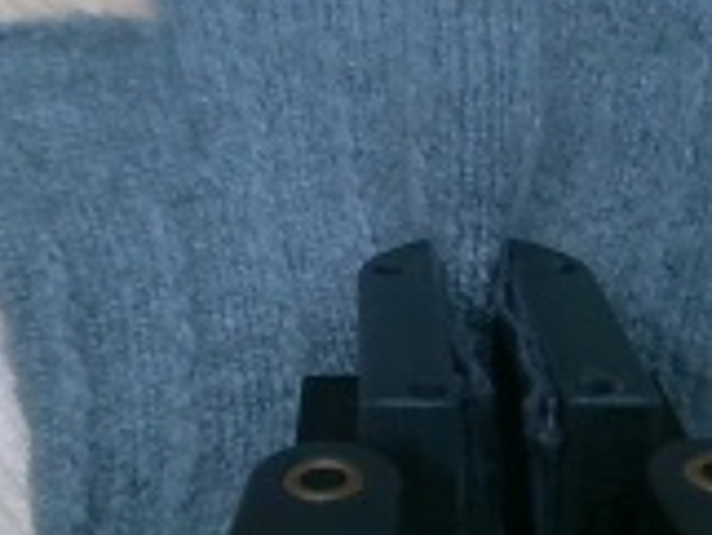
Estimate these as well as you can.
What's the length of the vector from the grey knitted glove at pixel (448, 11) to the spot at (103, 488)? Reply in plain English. Straight-line distance, the grey knitted glove at pixel (448, 11) to the spot at (103, 488): 63 mm.
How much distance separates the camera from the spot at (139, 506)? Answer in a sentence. The depth at the spot at (139, 506) is 97 mm.
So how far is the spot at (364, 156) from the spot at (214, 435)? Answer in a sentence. The segment joining the spot at (364, 156) and the spot at (214, 435) has a length of 33 mm.
